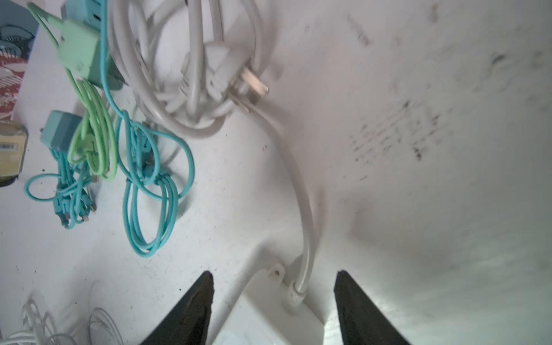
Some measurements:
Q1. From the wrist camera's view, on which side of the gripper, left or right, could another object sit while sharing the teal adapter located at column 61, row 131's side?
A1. Left.

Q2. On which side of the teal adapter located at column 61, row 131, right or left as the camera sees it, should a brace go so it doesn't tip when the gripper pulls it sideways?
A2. Right.

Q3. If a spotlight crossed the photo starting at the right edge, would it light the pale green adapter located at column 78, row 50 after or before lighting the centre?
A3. After.

